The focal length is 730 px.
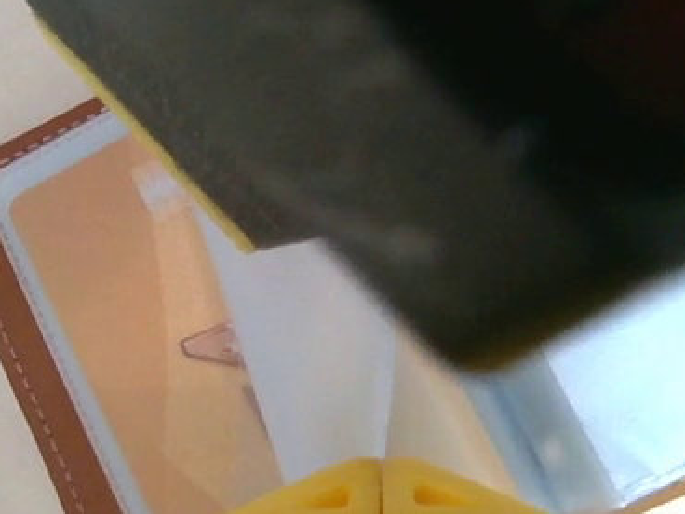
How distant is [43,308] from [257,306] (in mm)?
41

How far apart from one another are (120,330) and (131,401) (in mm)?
13

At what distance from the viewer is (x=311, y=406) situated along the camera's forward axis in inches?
5.02

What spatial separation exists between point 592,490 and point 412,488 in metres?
0.054

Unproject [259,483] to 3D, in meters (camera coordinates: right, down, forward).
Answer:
(-0.014, 0.040, 0.131)

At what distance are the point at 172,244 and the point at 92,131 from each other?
0.086 ft

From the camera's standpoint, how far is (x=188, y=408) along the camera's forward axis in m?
0.133

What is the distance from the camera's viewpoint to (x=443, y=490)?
0.265ft

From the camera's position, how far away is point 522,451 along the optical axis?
123 millimetres

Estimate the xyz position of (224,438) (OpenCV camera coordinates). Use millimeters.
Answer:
(-21, 32, 132)

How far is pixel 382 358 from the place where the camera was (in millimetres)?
126

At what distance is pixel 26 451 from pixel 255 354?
48 mm

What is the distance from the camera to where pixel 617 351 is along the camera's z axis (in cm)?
11.9

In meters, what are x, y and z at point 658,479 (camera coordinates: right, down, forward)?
(0.052, 0.036, 0.119)

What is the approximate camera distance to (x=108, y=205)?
13.4 centimetres

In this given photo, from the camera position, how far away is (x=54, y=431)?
0.138 metres

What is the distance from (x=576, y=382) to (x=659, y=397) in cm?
1.4

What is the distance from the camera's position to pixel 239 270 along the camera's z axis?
129 millimetres
